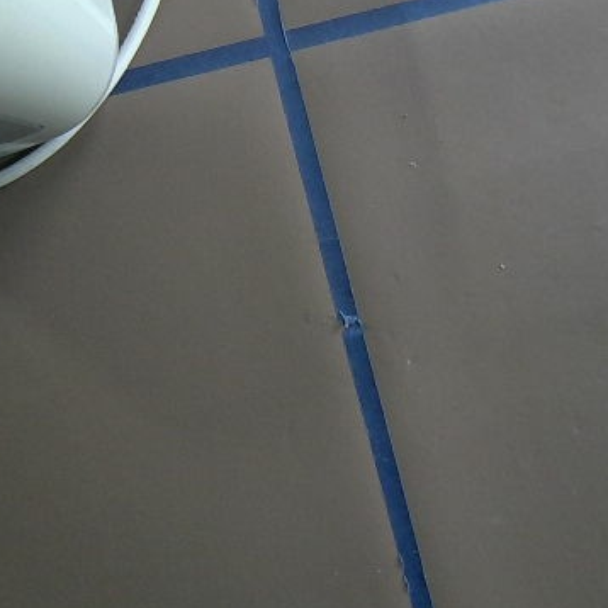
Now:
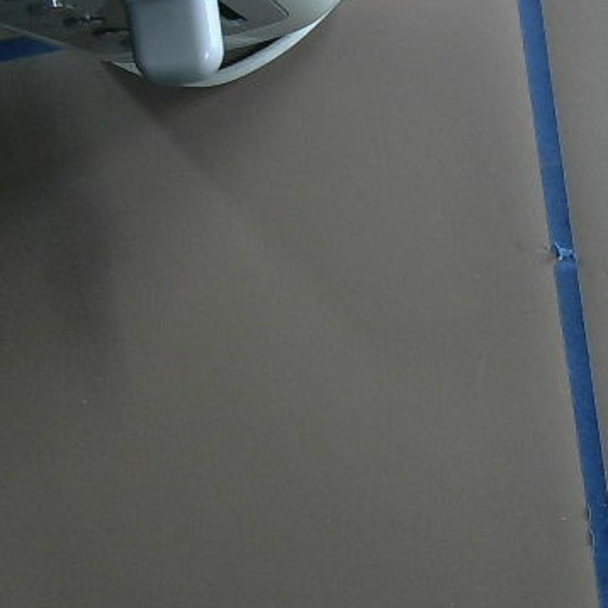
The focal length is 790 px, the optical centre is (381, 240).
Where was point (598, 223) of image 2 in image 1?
[378, 288]
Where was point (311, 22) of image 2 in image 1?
[75, 125]
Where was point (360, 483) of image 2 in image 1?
[179, 569]
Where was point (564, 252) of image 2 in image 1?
[350, 319]
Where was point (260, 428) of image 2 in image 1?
[71, 531]
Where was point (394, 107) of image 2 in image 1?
[172, 198]
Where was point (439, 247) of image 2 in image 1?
[230, 328]
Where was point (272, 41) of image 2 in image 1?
[39, 144]
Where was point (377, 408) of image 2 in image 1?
[188, 493]
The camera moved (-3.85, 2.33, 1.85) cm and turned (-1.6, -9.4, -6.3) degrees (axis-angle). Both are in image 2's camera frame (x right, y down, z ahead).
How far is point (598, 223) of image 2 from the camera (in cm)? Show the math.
In image 1: (378, 288)
Lens distortion: small
Without the rotation = (378, 288) rotated by (1.6, 9.4, 6.3) degrees = (504, 273)
Parallax in x = 504 - 598 = -94 px
Pixels from centre = 504 - 381 = 123 px
Depth = (focal length * move right - pixels from centre * move ahead) / parallax = (790 * (-3.85) - 123 * 1.85) / (-94) = (-3041.5 - 227.55) / (-94) = -3269.05 / (-94) = 34.8 cm
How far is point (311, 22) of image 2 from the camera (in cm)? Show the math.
In image 1: (75, 125)
Lens distortion: small
Without the rotation = (75, 125) rotated by (1.6, 9.4, 6.3) degrees = (230, 84)
Parallax in x = 230 - 311 = -81 px
Pixels from centre = 230 - 381 = -151 px
Depth = (focal length * move right - pixels from centre * move ahead) / parallax = (790 * (-3.85) - (-151) * 1.85) / (-81) = (-3041.5 - (-279.35)) / (-81) = -2762.15 / (-81) = 34.1 cm
